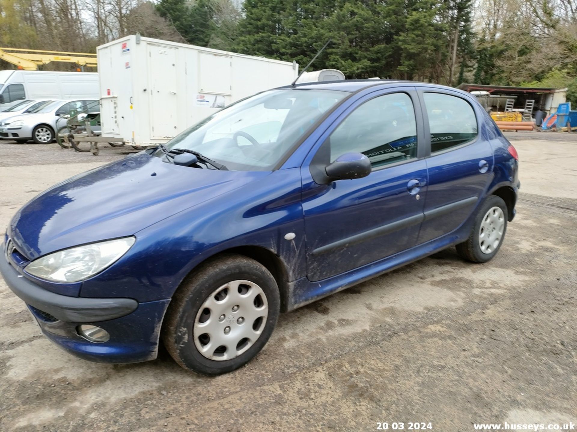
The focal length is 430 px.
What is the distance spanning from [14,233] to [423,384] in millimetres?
2381

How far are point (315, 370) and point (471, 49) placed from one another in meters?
39.0

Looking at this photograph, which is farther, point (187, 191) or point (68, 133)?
point (68, 133)

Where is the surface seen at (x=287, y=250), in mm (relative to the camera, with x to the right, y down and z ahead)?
(-8, 196, 2480)

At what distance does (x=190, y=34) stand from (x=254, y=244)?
42966 mm

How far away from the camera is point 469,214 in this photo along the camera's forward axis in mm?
3740

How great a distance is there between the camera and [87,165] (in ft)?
30.9

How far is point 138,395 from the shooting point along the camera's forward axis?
2.19 m

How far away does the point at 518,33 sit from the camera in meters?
33.0

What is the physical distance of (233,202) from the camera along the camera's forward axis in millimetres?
2273

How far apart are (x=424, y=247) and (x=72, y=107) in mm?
13618

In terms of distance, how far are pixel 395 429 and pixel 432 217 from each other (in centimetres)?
177

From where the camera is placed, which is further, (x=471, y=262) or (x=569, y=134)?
(x=569, y=134)

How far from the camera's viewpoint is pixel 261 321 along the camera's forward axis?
245 centimetres

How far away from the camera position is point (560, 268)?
13.4ft

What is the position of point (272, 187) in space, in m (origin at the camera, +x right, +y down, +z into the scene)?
(-0.09, -0.16, 2.42)

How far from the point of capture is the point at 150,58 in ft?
32.8

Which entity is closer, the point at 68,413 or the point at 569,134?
the point at 68,413

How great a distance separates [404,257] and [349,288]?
527 mm

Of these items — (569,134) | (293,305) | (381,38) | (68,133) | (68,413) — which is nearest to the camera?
(68,413)

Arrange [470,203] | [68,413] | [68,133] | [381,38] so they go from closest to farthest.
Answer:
1. [68,413]
2. [470,203]
3. [68,133]
4. [381,38]

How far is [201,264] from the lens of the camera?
2.21m

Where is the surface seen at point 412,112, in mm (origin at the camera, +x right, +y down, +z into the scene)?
(945, -796, 3301)
